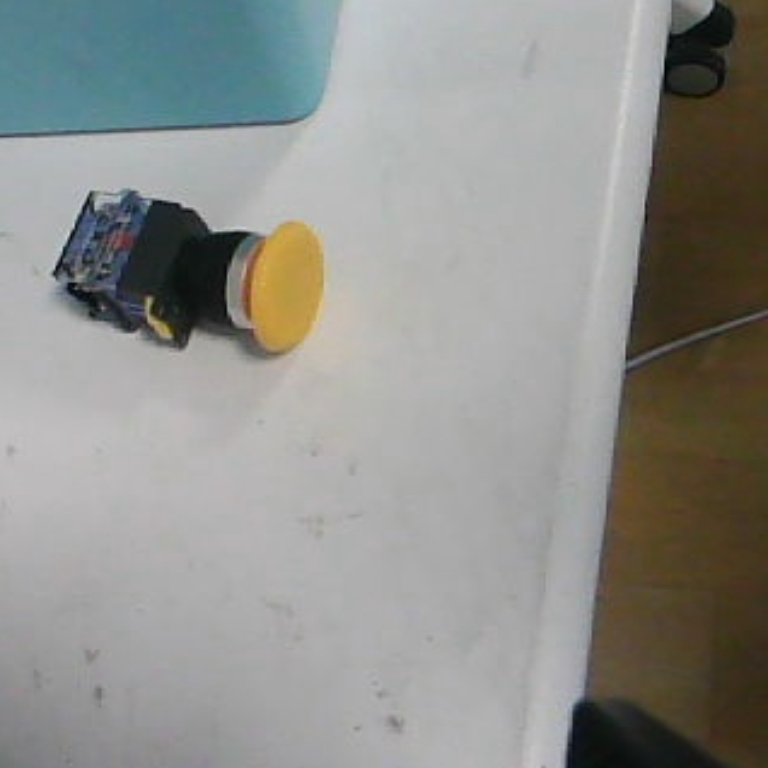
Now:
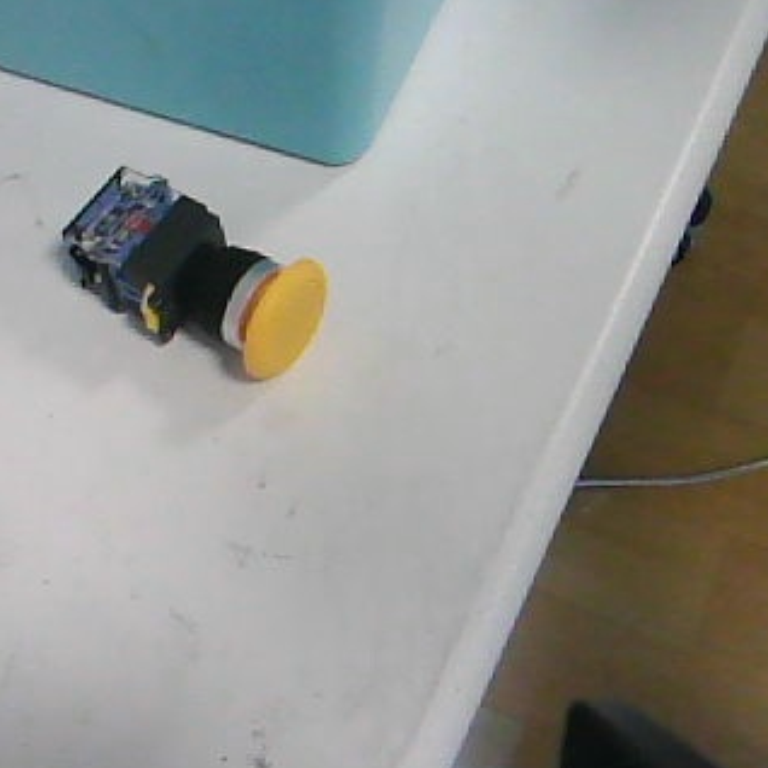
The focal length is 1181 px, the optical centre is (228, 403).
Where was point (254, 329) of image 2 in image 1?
[259, 305]
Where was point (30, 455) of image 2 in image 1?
[91, 494]
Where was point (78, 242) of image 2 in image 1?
[71, 278]
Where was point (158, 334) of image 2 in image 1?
[173, 340]
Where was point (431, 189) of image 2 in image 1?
[396, 110]
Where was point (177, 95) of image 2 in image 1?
[124, 105]
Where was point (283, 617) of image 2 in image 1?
[375, 574]
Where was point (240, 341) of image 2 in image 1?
[250, 321]
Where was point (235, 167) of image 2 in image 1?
[202, 155]
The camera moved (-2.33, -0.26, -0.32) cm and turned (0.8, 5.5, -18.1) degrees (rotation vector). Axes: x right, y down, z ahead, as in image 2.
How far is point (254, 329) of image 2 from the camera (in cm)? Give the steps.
In image 1: (259, 305)
Lens distortion: small
With the camera's turn undone = (259, 305) rotated by (-0.8, -5.5, 18.1) degrees = (174, 318)
Parallax in x = 174 - 254 = -80 px
Pixels from centre = 174 - 228 = -54 px
Depth = (focal length * move right - pixels from centre * move ahead) / parallax = (1181 * (-2.33) - (-54) * (-0.32)) / (-80) = (-2751.73 - 17.28) / (-80) = -2769.01 / (-80) = 34.6 cm
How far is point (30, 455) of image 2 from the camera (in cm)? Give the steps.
In image 1: (91, 494)
Lens distortion: small
With the camera's turn undone = (91, 494) rotated by (-0.8, -5.5, 18.1) degrees = (-49, 446)
Parallax in x = -49 - 30 = -79 px
Pixels from centre = -49 - 228 = -277 px
Depth = (focal length * move right - pixels from centre * move ahead) / parallax = (1181 * (-2.33) - (-277) * (-0.32)) / (-79) = (-2751.73 - 88.64) / (-79) = -2840.37 / (-79) = 36.0 cm
